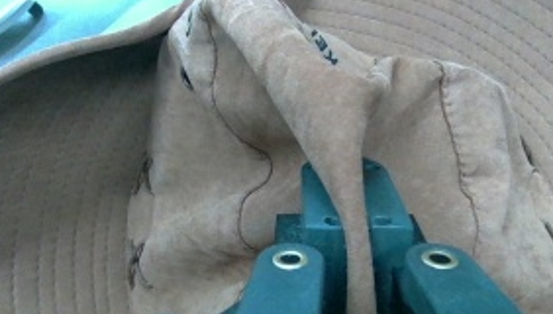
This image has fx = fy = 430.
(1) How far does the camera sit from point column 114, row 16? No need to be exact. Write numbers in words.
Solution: One hundred sixty-eight centimetres
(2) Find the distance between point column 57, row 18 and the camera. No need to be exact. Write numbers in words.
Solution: One hundred seventy-five centimetres
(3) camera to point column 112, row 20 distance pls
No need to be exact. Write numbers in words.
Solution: One hundred sixty-seven centimetres
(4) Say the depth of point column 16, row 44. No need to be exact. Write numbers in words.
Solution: One hundred seventy-two centimetres
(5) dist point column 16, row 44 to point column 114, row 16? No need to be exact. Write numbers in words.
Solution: Forty-one centimetres
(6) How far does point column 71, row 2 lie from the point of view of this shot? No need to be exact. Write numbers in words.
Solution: One hundred seventy-nine centimetres
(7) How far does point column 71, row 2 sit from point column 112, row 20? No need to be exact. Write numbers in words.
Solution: Twenty-seven centimetres
